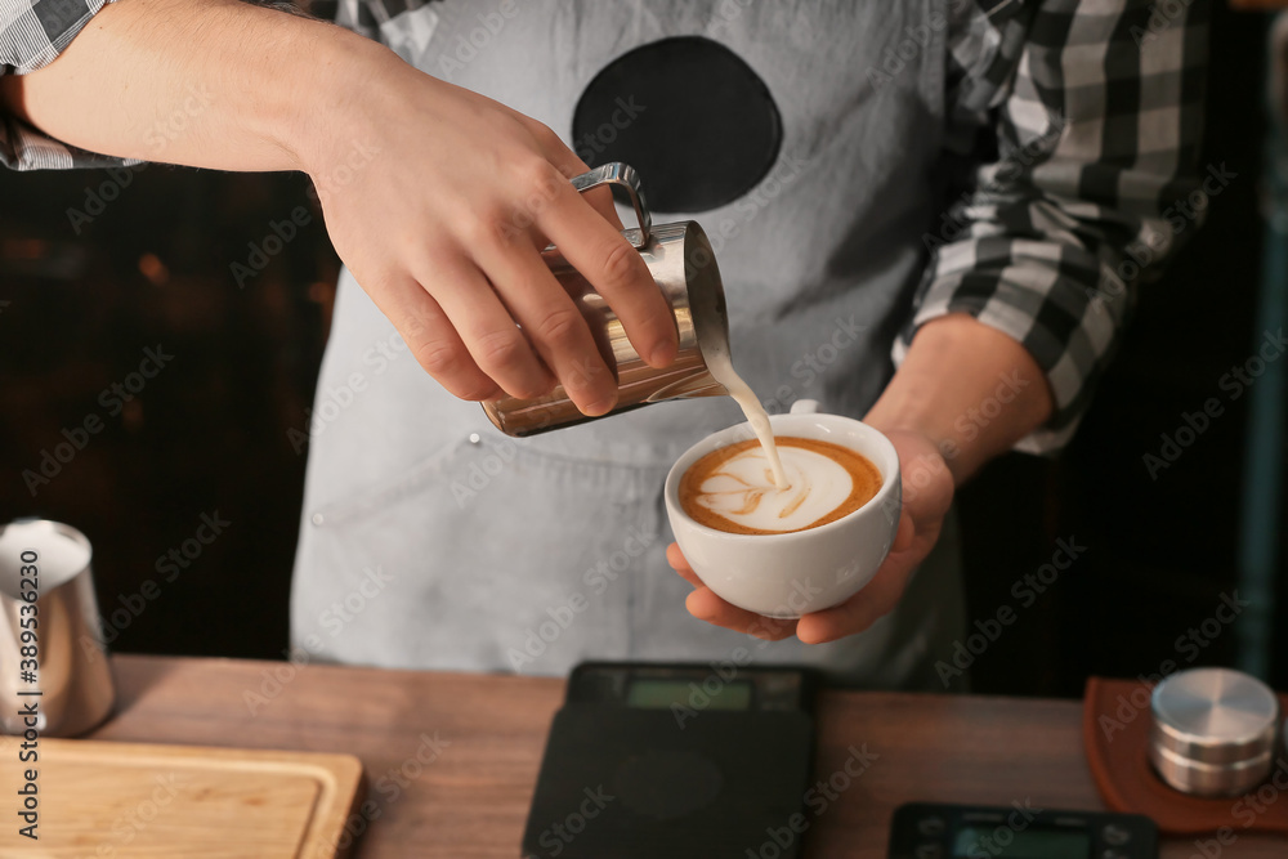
<question>Report the depth value at the metal coffee tamper. (Unit: m)</question>
<answer>0.810 m</answer>
<question>Say the depth of the small stainless steel jug at pixel (679, 289). (Unit: m)</question>
<answer>0.651 m</answer>
<question>Looking at the metal coffee tamper, how wide is it? (Unit: m)</question>
<answer>0.062 m</answer>
<question>Please compute the straight-line distance between the metal coffee tamper at pixel (1213, 732) and the white ceramic cup at pixel (799, 551). (Unit: m)</question>
<answer>0.260 m</answer>
<question>To grasp the white ceramic cup, what opening width is needed? (Unit: m)</question>
<answer>0.095 m</answer>
